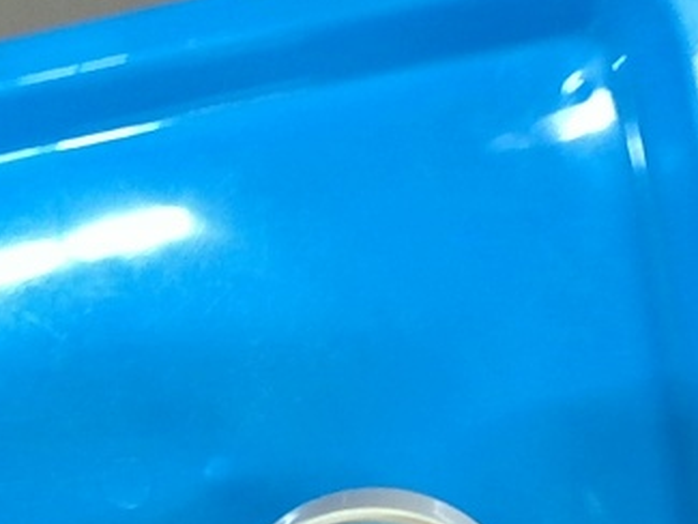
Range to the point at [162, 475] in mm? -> 264 millimetres.
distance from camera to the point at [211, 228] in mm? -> 257 millimetres.
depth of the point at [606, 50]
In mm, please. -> 233 millimetres.
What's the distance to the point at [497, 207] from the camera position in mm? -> 242 millimetres.
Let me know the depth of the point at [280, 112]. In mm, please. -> 251 millimetres.
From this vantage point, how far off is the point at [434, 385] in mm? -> 248 millimetres.
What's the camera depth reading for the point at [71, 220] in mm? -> 264 millimetres.
